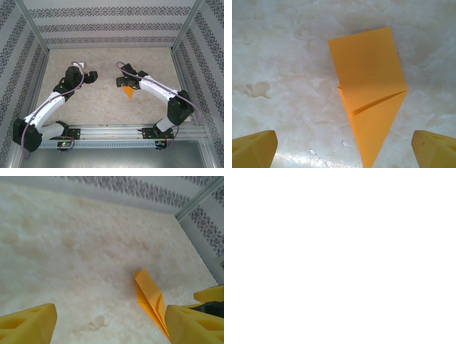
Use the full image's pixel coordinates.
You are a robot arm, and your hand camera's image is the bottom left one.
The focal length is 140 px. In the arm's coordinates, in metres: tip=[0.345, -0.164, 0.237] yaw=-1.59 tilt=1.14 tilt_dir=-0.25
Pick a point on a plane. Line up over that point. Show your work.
Plane: pixel (150, 297)
Going straight down, the gripper lands at: (57, 341)
Error right in the picture ≈ 0.223 m
Error up in the picture ≈ 0.119 m
Picture right, in the arm's axes = (cos(yaw), sin(yaw)) = (cos(-1.59), sin(-1.59)) = (-0.019, -1.000)
Picture up, in the arm's axes = (-sin(yaw), cos(yaw)) = (1.000, -0.019)
Move = error right × picture right + error up × picture up = 0.223 × (-0.019, -1.000) + 0.119 × (1.000, -0.019) = (0.115, -0.225) m
Target = tip + move = (0.345, -0.164) + (0.115, -0.225) = (0.460, -0.389) m
Length of the move = √(0.115² + (-0.225)²) = 0.253 m
Lined up already (within 0.02 m)? 0.253 ≥ 0.02, so no
